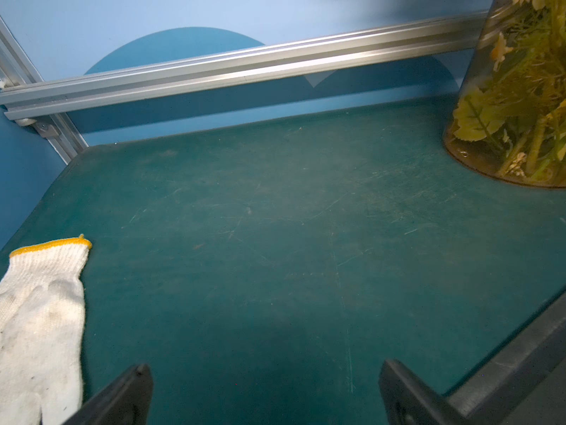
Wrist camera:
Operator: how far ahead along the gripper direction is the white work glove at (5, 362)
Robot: ~4.4 centimeters
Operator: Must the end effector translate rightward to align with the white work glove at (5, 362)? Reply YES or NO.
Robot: NO
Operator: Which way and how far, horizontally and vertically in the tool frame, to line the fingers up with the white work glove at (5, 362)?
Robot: 18.1 centimeters to the left / 6.5 centimeters down
